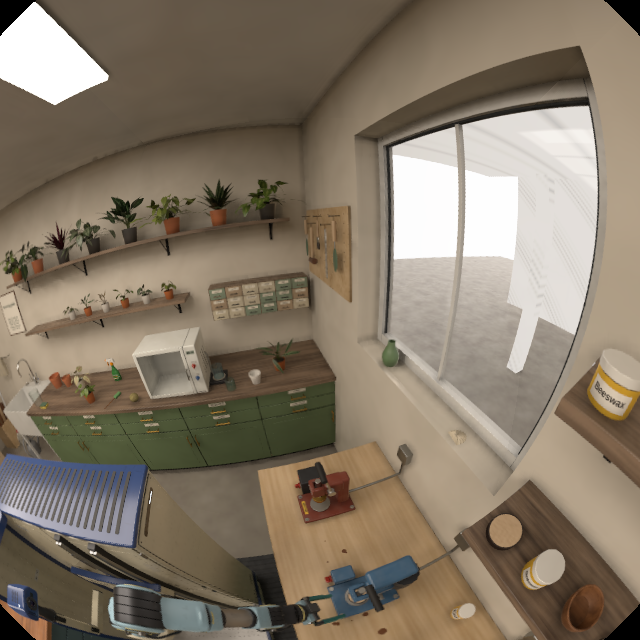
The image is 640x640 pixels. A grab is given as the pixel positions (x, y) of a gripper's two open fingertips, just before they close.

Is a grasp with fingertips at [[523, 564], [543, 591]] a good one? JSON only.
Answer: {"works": true}

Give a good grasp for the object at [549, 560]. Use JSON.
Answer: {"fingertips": [[535, 552], [546, 590]]}

